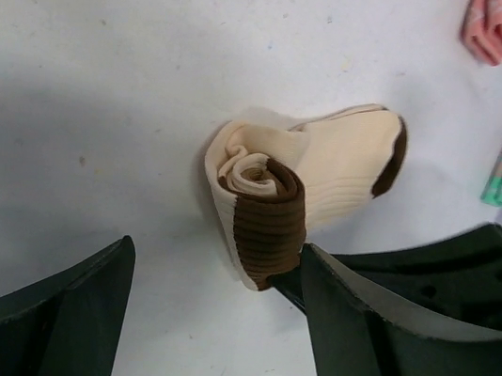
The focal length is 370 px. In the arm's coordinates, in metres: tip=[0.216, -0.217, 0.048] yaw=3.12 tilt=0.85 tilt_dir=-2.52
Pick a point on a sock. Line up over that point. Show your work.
Sock: pixel (282, 183)
Spot straight below the gripper: (163, 216)
Gap right in the image ≈ 0.043 m
Gap up in the image ≈ 0.017 m
Image right, in the arm's axes = (cos(yaw), sin(yaw)) = (cos(3.12), sin(3.12)) = (-1.000, 0.022)
Image up, in the arm's axes = (-sin(yaw), cos(yaw)) = (-0.022, -1.000)
Move = gap right · image right + gap up · image up = 0.043 · (-1.000, 0.022) + 0.017 · (-0.022, -1.000) = (-0.043, -0.016) m
Goal = tip + move = (0.216, -0.217) + (-0.043, -0.016) = (0.173, -0.233) m
Distance to move = √((-0.043)² + (-0.016)²) = 0.046 m
Already lined up (within 0.02 m)? 0.046 ≥ 0.02, so no
